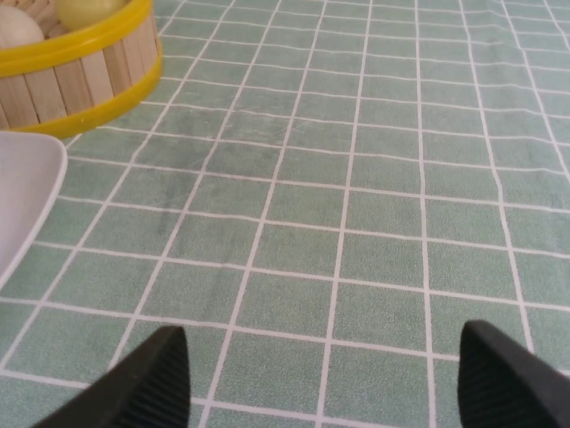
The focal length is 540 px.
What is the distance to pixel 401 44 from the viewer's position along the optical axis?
1.681ft

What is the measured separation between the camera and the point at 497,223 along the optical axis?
1.057 ft

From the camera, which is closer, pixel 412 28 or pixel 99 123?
pixel 99 123

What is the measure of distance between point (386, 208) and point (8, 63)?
250mm

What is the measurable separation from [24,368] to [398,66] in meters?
0.375

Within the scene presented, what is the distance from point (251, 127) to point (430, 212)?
150 millimetres

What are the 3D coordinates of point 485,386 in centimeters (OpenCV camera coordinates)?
(3.8, 3.3, 10.1)

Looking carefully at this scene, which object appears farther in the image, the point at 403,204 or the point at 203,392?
the point at 403,204

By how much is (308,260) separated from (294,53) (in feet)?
0.856

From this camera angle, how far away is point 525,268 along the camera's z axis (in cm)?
29.4

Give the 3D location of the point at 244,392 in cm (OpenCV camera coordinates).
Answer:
(-1.8, 7.9, 23.8)

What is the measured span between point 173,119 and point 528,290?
0.892 ft

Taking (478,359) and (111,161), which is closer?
(478,359)

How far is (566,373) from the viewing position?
0.801 ft

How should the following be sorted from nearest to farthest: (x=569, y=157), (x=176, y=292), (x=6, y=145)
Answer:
(x=176, y=292)
(x=6, y=145)
(x=569, y=157)

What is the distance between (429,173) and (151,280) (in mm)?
192

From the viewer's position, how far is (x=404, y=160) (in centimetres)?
37.1

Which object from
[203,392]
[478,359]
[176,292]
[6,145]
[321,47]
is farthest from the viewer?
[321,47]

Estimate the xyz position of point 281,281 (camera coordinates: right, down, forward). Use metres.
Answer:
(-0.002, 0.036, 0.287)

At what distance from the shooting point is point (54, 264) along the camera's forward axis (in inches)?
11.65

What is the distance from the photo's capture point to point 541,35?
529mm

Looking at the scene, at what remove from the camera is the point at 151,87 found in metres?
0.439

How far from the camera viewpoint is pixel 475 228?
0.318 m
